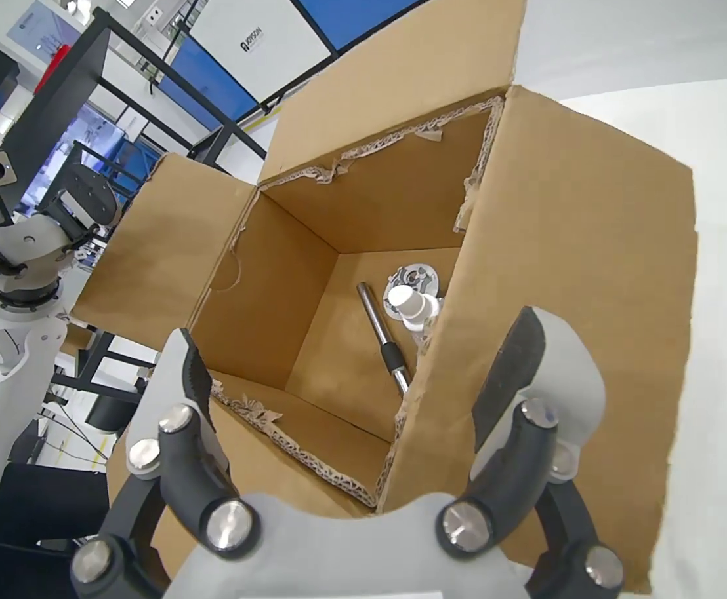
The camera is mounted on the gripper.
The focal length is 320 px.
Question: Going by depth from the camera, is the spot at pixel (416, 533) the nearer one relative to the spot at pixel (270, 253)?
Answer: Yes.

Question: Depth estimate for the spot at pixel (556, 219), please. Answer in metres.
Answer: Roughly 0.174 m.

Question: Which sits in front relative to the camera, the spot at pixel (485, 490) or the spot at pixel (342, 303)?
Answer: The spot at pixel (485, 490).

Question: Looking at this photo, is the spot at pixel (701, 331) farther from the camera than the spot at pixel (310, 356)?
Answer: No.

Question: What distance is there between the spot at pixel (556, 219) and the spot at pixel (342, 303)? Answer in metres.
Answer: Roughly 0.326 m.

